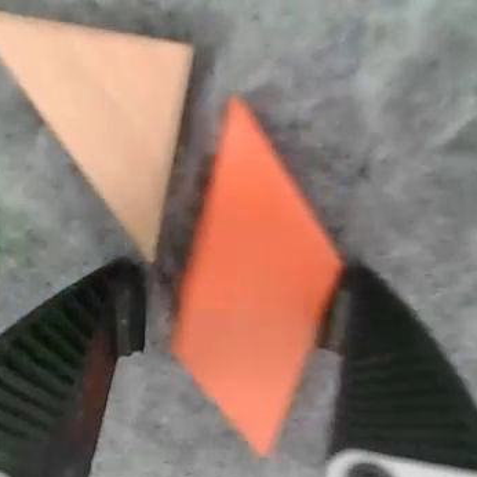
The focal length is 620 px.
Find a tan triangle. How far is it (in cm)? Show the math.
Pixel: (104, 94)
Edges: (55, 137), (183, 43)
Size in the image = sqrt((183 - 55)^2 + (137 - 43)^2) = 159 px
Actual size: about 2.4 cm
Distance from the camera = focal length * actual size / size in the image = 620 * 2.4 / 159 = 9.4 cm
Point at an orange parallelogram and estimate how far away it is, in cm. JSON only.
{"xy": [255, 261], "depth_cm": 10.7}
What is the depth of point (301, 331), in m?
0.11
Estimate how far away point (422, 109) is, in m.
0.10
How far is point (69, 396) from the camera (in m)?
0.09
